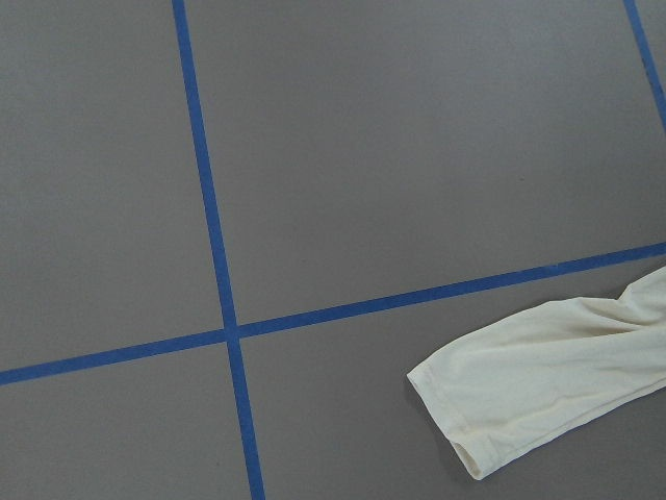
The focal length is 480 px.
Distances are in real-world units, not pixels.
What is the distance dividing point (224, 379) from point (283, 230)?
0.123 m

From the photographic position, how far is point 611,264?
399mm

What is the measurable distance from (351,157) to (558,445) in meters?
0.279

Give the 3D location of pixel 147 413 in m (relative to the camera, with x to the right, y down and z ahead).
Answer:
(-0.138, 0.119, 0.359)

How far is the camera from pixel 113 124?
0.392m

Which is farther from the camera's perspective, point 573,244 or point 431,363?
point 573,244

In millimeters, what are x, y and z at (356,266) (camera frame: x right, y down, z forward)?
(18, 11, 386)

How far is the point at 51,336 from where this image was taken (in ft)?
1.194

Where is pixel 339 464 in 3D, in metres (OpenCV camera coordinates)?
(0.005, 0.158, 0.362)

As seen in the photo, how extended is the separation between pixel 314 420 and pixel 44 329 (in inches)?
8.48

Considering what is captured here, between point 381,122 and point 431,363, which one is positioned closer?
point 431,363

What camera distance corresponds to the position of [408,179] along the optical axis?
0.400 m

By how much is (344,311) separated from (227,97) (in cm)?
20.2

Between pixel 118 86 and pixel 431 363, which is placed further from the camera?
pixel 118 86

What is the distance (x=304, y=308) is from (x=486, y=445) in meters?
0.168

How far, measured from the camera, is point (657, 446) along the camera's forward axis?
1.239 ft

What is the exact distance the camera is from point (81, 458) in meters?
0.352

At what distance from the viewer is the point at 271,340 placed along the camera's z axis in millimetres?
373

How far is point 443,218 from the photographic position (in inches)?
15.61

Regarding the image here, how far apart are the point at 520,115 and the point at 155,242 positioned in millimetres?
321

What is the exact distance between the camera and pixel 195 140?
39.4cm
